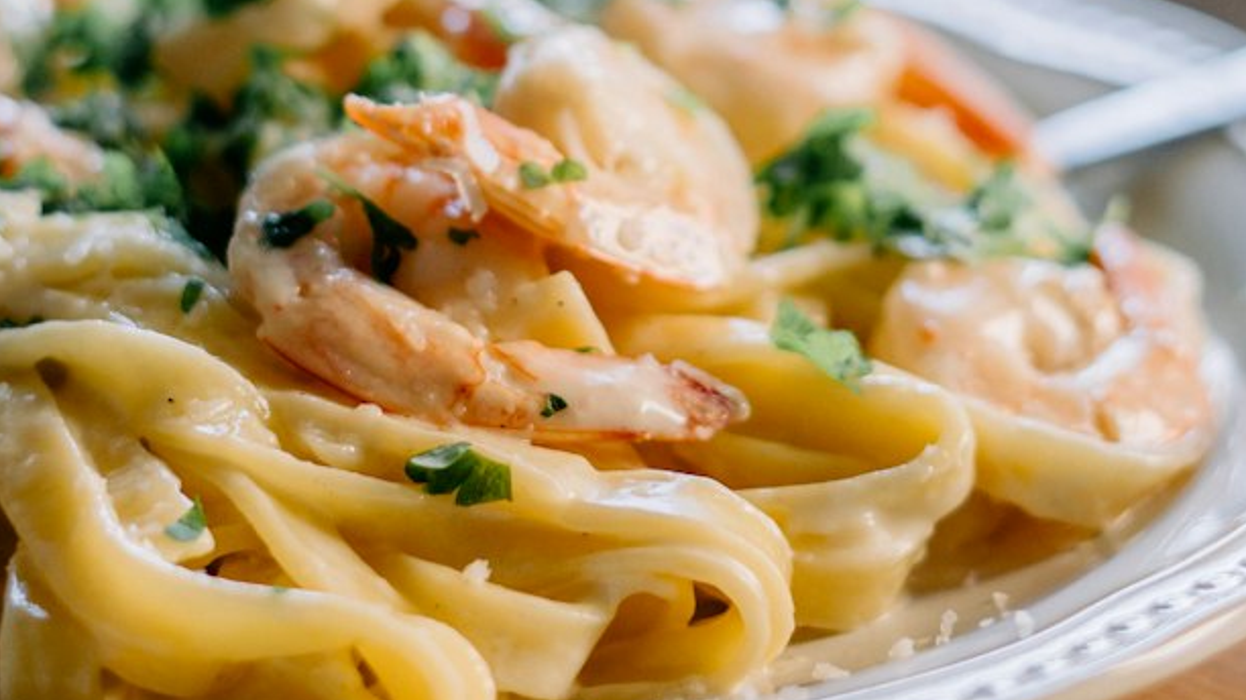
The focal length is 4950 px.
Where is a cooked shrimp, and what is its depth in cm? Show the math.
Pixel: (436, 302)
Endpoints: (241, 204), (699, 436)
Span in the image = √((699 - 241)² + (436 - 204)²) = 513 px
Real span ≈ 6.2 cm
Distance from the camera = focal length · real span / span in the image = 4950 · 6.2 / 513 = 59.8 cm
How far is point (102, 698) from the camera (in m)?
0.566
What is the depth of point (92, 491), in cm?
58.1
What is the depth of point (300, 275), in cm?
60.0
